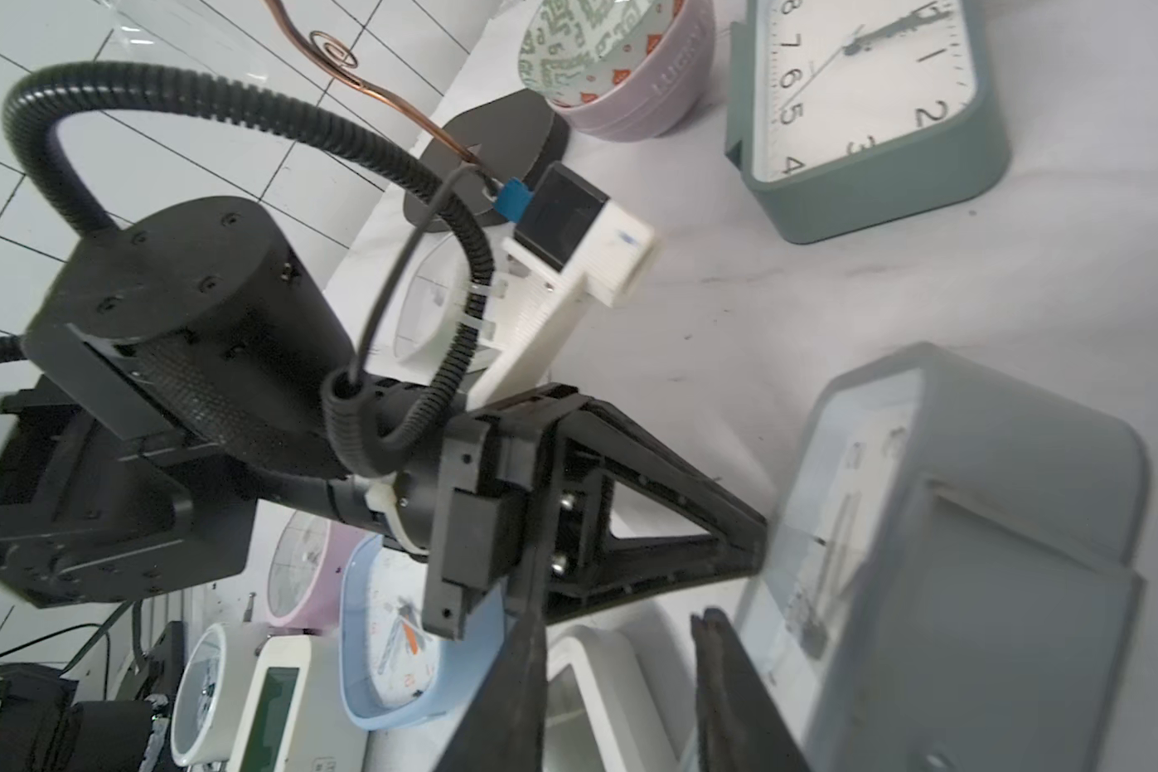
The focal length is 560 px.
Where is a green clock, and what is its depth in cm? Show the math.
Position in the image: (864, 109)
Endpoints: (731, 87), (983, 30)
Apparent size = sqrt((983 - 731)^2 + (87 - 30)^2) = 258 px
True size: about 10.8 cm
Depth = focal length * true size / apparent size = 560 * 10.8 / 258 = 23.4 cm
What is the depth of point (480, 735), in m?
0.067
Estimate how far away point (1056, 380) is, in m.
0.186
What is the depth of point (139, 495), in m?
0.195
